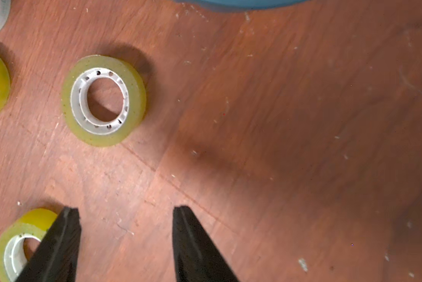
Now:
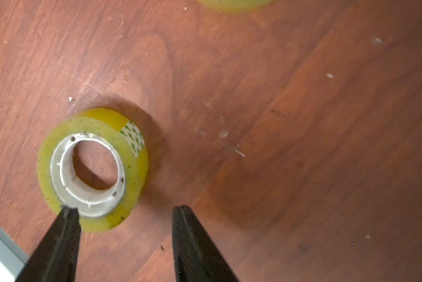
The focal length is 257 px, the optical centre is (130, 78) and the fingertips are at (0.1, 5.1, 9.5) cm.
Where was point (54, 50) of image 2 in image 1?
[5, 169]
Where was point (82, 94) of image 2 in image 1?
[26, 199]
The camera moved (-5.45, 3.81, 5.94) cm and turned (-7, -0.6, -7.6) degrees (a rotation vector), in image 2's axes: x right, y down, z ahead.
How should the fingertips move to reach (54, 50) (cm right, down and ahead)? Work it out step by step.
In image 1: (5, 169)
Lens distortion: small, but non-square pixels can throw off triangulation
Depth by eye ≈ 12.8 cm
Right of the camera = (x − centre x) × depth / focal length = (54 − 130) × 12.8 / 257 = -3.8 cm
Down from the camera = (y − centre y) × depth / focal length = (50 − 78) × 12.8 / 257 = -1.4 cm
Offset = (right, down, depth) − fingertips = (-3.8, -1.4, 12.8) − (0.1, 5.1, 9.5) = (-3.9, -6.5, 3.3) cm
Between the fingers? no
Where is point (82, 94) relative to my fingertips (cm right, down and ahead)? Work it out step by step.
In image 1: (26, 199)
Lens distortion: small
With the camera's turn undone = (26, 199) rotated by (7, 0.6, 7.6) degrees = (21, 149)
Parallax in x = 21 − 82 = -61 px
Pixels from centre = 21 − 130 = -109 px
Depth = (focal length × move right − pixels from centre × move ahead) / parallax = (257 × (-5.45) − (-109) × 5.94) / (-61) = (-1400.65 − (-647.46)) / (-61) = -753.19 / (-61) = 12.3 cm
Right of the camera = (x − centre x) × depth / focal length = (82 − 130) × 12.3 / 257 = -2.3 cm
Down from the camera = (y − centre y) × depth / focal length = (94 − 78) × 12.3 / 257 = 0.8 cm
Offset = (right, down, depth) − fingertips = (-2.3, 0.8, 12.3) − (0.1, 5.1, 9.5) = (-2.4, -4.3, 2.8) cm
Between the fingers? no
